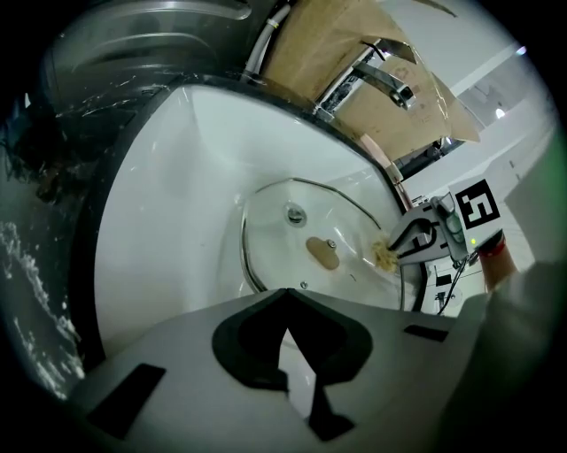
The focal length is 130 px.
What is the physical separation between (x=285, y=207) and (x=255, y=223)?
9.4 cm

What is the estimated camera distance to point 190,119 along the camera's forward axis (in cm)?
11.5

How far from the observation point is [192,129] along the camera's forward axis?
4.91 inches

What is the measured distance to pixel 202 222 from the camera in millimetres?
125

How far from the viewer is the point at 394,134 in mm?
289

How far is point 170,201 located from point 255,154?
0.16 meters

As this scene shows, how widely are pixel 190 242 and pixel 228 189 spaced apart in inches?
4.16

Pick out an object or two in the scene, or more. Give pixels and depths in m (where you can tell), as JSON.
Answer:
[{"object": "glass pot lid", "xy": [354, 234]}, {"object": "white sink", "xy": [177, 195], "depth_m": 0.099}]

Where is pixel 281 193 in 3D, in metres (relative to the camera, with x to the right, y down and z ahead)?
(-0.006, -0.068, 0.277)

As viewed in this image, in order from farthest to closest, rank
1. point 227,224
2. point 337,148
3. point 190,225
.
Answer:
point 337,148 > point 227,224 > point 190,225

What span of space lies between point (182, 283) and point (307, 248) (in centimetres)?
19.9

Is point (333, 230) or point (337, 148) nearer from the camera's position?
point (337, 148)

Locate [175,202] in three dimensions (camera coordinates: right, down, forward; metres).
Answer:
(-0.092, -0.020, 0.096)

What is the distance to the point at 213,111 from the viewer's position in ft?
0.43

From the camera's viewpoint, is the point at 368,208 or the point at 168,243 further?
the point at 368,208

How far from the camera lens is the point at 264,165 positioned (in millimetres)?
233

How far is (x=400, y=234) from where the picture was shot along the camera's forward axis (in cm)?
18.9

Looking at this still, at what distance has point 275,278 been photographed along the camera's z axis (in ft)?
0.57
